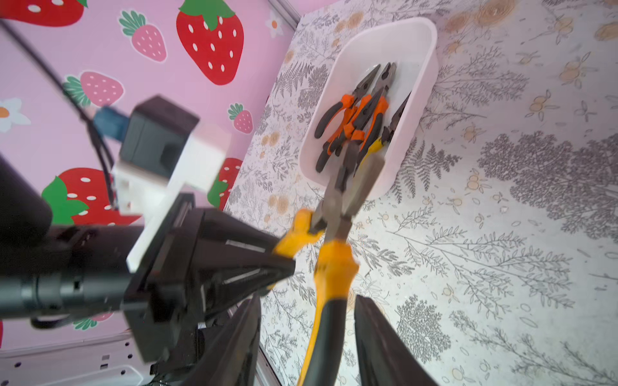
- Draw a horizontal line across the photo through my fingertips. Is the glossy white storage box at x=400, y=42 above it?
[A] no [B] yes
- B
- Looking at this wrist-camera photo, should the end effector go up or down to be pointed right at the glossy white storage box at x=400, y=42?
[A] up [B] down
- A
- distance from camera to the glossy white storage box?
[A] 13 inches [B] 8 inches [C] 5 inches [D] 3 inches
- A
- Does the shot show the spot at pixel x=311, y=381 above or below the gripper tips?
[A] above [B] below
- B
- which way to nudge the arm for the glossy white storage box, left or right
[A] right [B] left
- A
